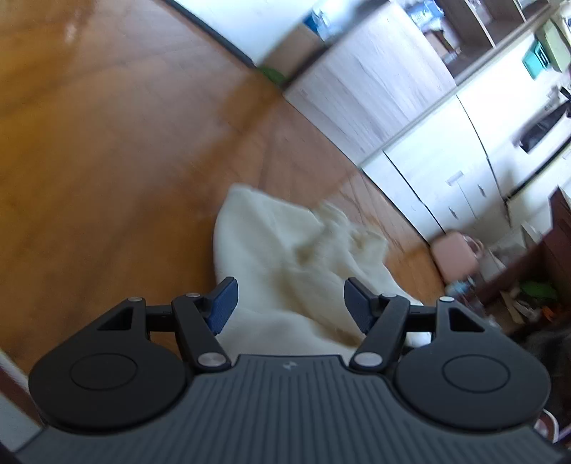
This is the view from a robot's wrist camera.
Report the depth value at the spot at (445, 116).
~88.6 cm.
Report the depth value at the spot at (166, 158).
~29.1 cm.
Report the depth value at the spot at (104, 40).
~30.8 cm.
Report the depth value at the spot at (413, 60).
~74.3 cm.
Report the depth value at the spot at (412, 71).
~77.4 cm.
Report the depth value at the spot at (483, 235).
~131.0 cm.
